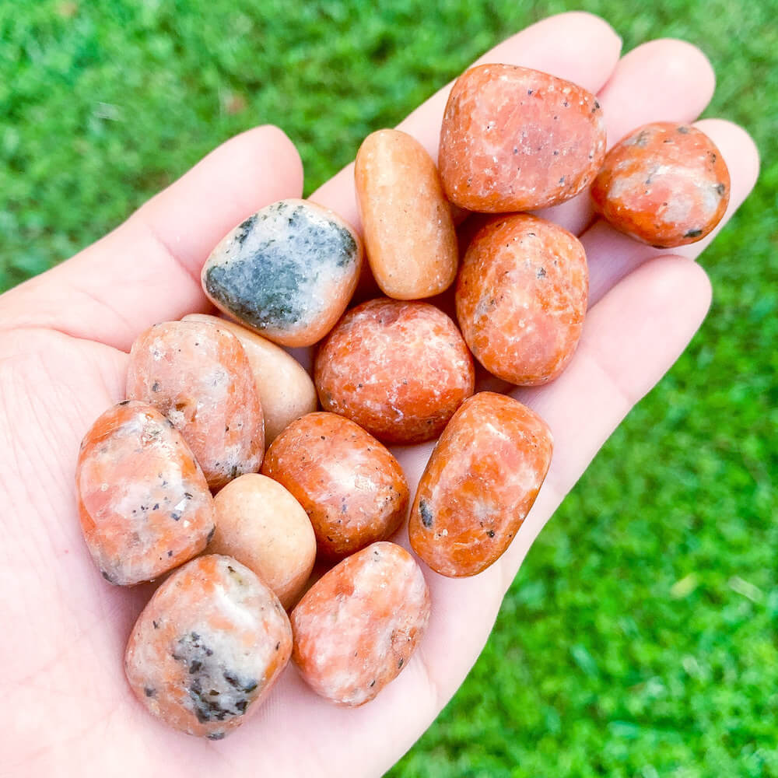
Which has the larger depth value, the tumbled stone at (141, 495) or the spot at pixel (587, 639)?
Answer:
spot at pixel (587, 639)
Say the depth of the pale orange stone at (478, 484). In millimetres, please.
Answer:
174
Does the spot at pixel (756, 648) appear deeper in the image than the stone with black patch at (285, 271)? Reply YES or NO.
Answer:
YES
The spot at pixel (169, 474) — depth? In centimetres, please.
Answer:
16.7
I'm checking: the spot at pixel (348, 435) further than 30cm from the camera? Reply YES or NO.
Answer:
NO
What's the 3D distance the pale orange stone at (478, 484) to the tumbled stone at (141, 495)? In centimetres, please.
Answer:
4.5
